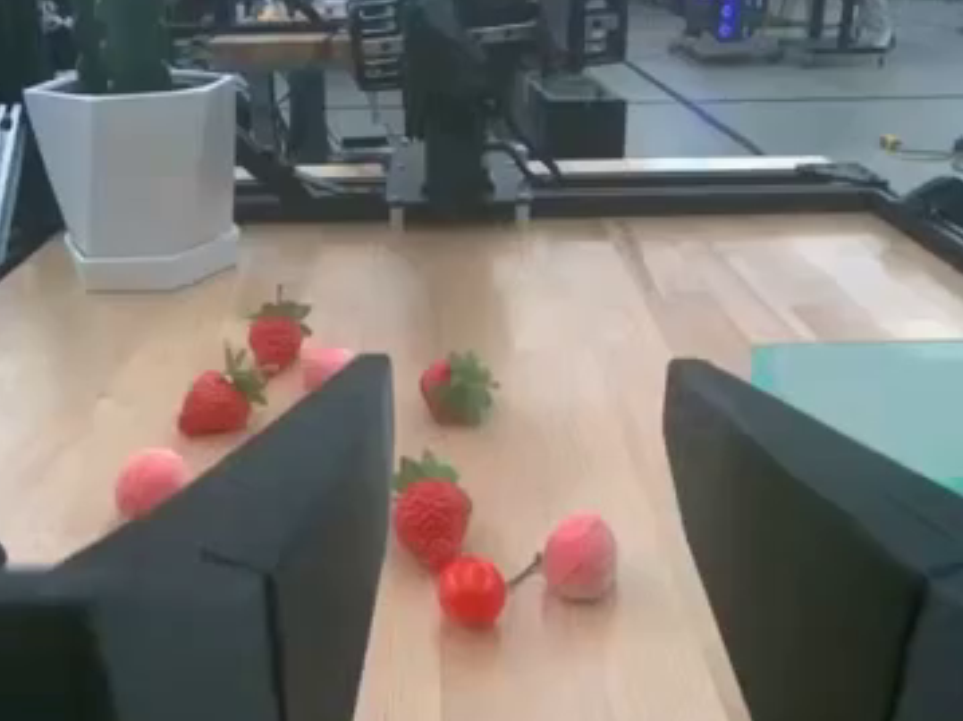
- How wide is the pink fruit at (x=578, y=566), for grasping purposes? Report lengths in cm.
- Approximately 2.7 cm
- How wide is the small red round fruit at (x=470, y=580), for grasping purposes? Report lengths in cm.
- Approximately 2.5 cm
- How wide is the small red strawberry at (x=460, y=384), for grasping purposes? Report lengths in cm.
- Approximately 3.6 cm
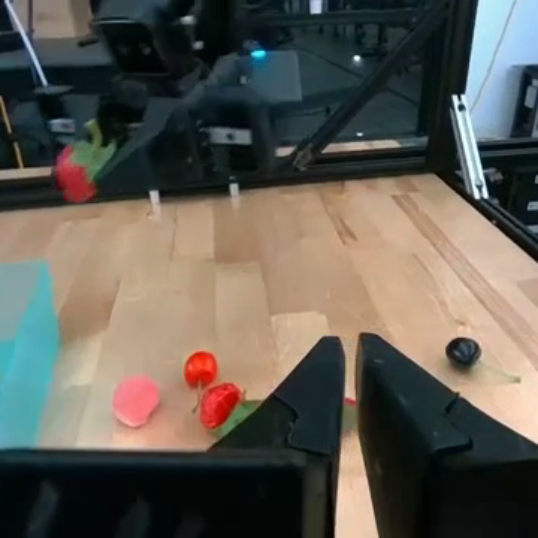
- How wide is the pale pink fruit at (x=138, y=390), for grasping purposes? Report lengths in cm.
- Approximately 2.8 cm
